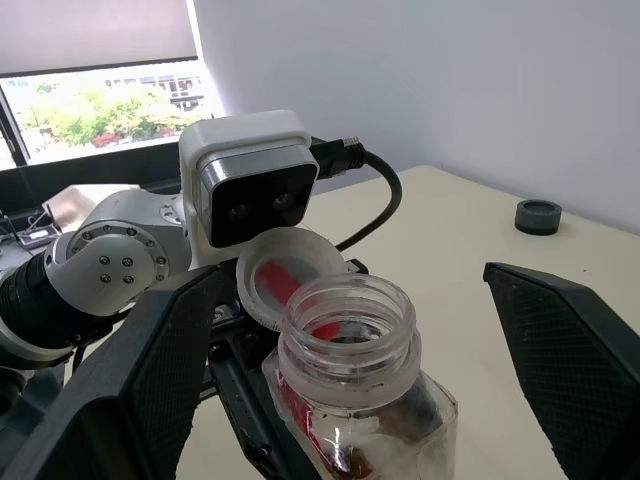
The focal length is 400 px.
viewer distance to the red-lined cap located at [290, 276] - 15.2 centimeters
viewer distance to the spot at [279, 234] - 15.8 centimeters
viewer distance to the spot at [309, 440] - 11.1 centimeters
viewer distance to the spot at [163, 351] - 6.7 centimeters
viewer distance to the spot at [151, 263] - 23.0 centimeters
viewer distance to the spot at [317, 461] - 11.0 centimeters
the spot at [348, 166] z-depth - 18.4 centimeters
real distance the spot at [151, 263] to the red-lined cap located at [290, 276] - 11.6 centimeters
